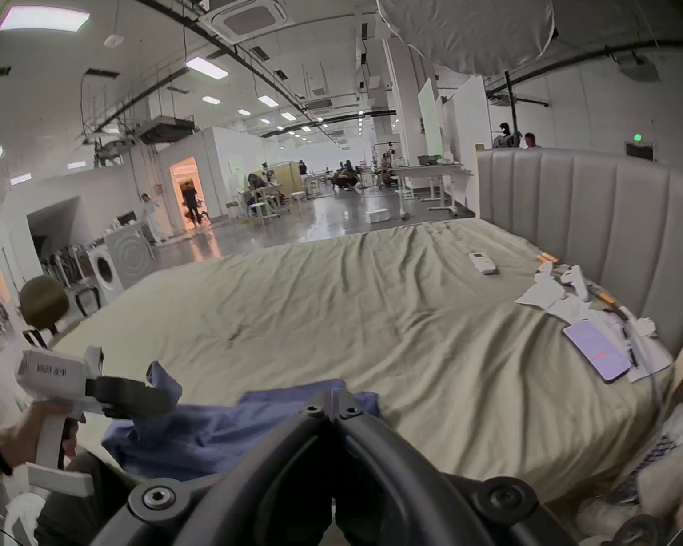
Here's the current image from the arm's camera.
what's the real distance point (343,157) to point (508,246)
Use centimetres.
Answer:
747.6 cm
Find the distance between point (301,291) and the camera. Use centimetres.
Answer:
72.8 cm
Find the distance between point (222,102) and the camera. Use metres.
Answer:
6.235 m
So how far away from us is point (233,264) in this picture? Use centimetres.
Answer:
109.0 cm
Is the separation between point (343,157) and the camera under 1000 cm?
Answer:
yep
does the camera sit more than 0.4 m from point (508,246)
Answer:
yep
